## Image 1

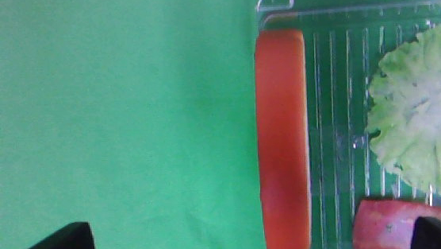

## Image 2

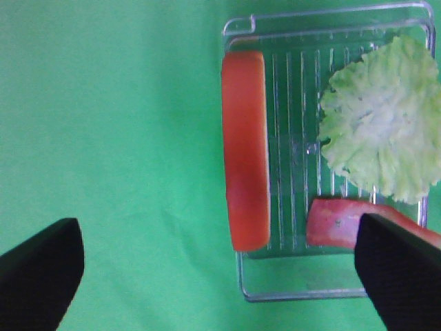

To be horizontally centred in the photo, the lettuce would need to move left.
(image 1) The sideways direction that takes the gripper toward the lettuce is right.
